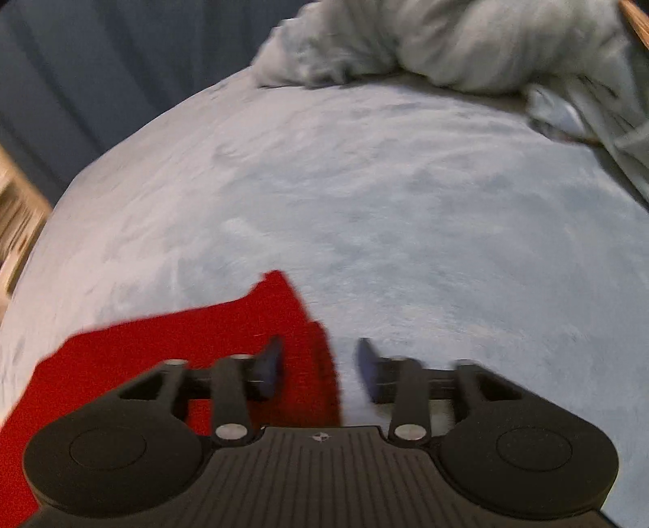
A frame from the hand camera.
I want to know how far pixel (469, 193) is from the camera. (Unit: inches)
8.3in.

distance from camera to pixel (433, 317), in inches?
6.4in.

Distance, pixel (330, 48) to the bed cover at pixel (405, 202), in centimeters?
35.6cm.

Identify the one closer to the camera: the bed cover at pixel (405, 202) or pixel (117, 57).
The bed cover at pixel (405, 202).

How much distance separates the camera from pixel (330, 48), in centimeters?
39.5cm.

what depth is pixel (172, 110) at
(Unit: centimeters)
79.6cm.

